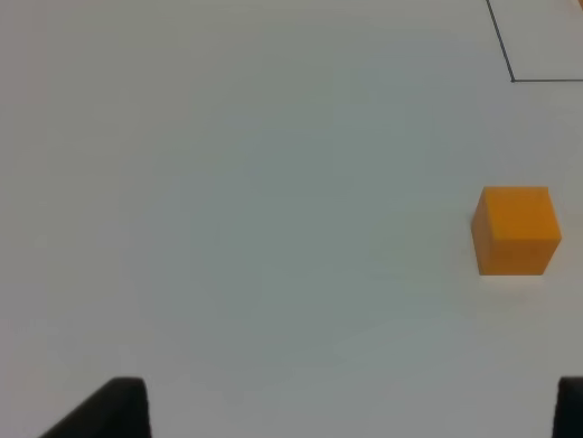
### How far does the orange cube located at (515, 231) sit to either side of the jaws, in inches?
Best guess: 3.8 inches to the right.

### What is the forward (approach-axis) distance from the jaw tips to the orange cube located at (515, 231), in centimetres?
About 24.6 centimetres along the axis.

